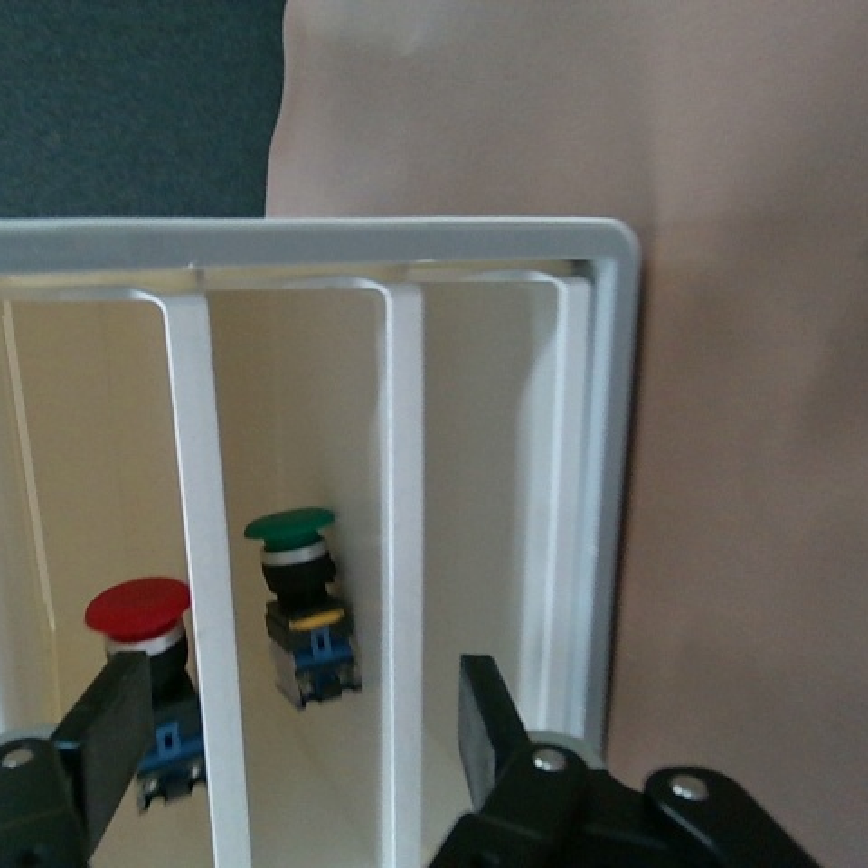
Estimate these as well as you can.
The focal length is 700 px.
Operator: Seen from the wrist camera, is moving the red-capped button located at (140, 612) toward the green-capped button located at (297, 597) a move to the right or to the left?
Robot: right
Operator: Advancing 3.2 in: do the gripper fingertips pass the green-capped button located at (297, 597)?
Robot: No
